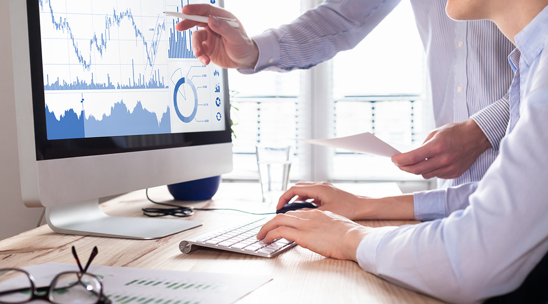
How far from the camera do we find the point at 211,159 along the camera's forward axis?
1.19 meters

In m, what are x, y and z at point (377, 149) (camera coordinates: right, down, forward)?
(0.22, -0.01, 0.92)

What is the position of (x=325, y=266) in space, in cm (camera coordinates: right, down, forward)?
(8, 18, 65)

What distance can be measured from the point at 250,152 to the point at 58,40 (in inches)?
79.4

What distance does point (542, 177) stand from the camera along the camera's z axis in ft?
1.60

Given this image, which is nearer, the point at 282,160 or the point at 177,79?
the point at 177,79

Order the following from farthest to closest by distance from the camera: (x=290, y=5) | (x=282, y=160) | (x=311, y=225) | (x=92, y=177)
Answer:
(x=290, y=5)
(x=282, y=160)
(x=92, y=177)
(x=311, y=225)

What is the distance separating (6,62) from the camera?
1.50m

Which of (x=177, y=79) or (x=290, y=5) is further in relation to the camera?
(x=290, y=5)

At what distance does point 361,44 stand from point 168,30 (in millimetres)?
1876

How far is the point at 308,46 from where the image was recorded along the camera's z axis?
4.64ft

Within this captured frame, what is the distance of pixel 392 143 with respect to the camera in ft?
3.72

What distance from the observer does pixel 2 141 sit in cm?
151

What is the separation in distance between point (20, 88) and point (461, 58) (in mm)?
1169

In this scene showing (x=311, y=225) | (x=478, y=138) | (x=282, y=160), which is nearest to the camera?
(x=311, y=225)

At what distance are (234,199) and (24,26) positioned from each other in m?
0.80

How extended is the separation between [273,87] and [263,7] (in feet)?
1.66

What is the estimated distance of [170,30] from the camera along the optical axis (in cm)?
103

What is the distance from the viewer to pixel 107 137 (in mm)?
879

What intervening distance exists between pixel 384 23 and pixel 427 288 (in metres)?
2.38

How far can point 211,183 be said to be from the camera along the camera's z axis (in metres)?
1.36

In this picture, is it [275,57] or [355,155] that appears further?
[355,155]

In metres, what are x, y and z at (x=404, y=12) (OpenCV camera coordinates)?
(0.80, -0.86, 2.62)
